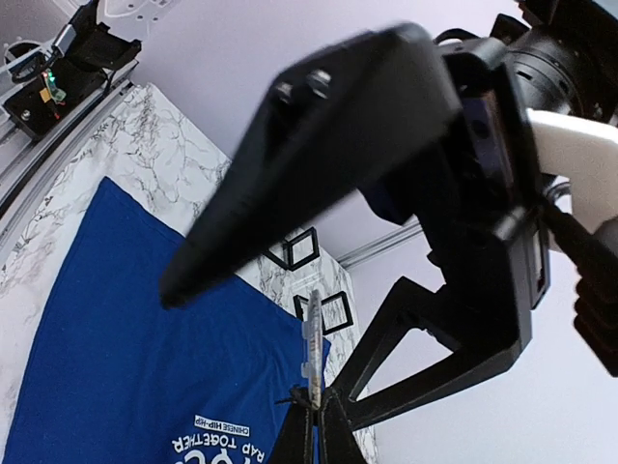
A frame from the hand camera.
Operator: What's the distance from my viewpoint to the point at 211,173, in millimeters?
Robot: 553 mm
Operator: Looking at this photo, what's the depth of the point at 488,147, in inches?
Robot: 3.0 in
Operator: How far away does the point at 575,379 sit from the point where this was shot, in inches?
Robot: 17.2 in
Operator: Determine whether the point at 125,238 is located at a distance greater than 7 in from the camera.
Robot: yes
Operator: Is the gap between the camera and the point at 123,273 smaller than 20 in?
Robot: yes
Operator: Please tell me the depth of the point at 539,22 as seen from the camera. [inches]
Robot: 5.1 in
